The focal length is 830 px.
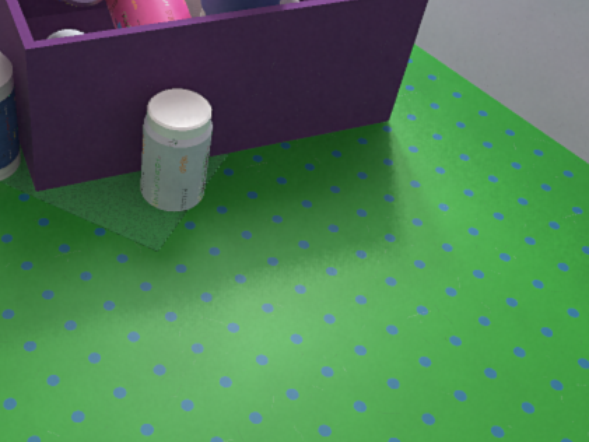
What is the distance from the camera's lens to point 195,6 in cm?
97.5

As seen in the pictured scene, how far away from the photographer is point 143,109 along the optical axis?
77.1 cm

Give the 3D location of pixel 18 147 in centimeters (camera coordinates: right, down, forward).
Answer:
(-27.2, -7.3, 79.3)

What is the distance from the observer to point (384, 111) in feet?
3.056

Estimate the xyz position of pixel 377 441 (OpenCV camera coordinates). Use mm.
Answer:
(63, 172, 672)

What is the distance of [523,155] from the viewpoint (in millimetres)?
945

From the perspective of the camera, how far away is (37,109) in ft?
2.341

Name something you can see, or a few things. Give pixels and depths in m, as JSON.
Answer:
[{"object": "jar", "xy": [175, 150], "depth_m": 0.733}]

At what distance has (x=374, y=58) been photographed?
862mm

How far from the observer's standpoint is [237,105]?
82.3 cm

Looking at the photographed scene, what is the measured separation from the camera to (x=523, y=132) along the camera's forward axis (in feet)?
3.195
